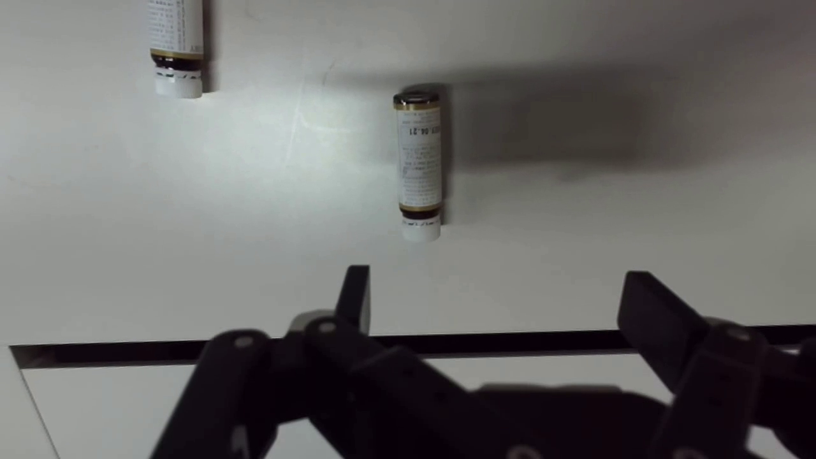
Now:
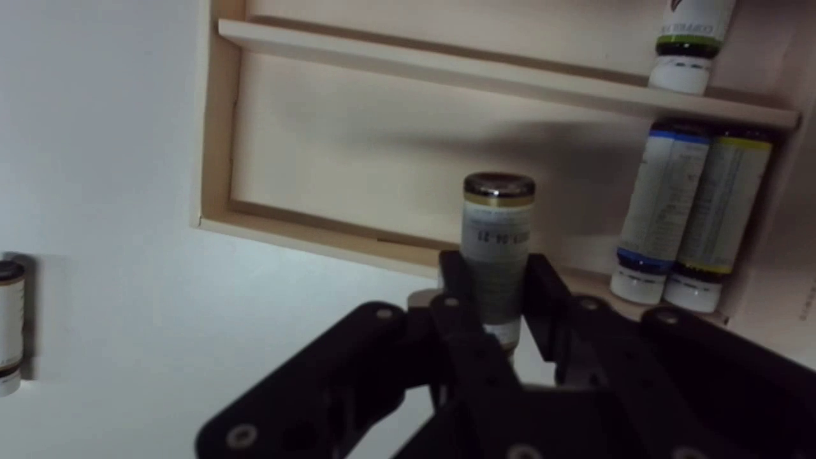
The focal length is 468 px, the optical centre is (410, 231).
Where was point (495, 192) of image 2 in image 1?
moved
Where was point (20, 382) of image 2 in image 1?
[198, 96]
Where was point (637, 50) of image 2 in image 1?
out of view
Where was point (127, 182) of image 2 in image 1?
out of view
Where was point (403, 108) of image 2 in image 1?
out of view
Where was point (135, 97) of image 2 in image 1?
out of view
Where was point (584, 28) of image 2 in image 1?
out of view
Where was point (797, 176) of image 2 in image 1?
out of view
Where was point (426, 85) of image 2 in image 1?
out of view
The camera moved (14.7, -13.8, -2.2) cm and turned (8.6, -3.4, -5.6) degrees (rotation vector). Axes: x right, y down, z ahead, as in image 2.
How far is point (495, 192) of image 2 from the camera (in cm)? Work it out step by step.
Match in image 1: it moved, so can't triangulate
Estimated depth ≈ 15.3 cm
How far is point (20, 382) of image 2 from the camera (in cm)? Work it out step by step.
Match in image 1: (198, 96)
Lens distortion: small
Without the rotation = (198, 96) rotated by (-8.6, 3.4, 5.6) degrees = (247, 154)
Parallax in y = 154 - 382 = -228 px
Pixels from centre = 154 - 231 = -77 px
Depth = (focal length · move down - pixels from centre · move ahead) / parallax = (468 · (-13.8) - (-77) · (-2.2)) / (-228) = (-6458.4 - 169.4) / (-228) = -6627.8 / (-228) = 29.1 cm
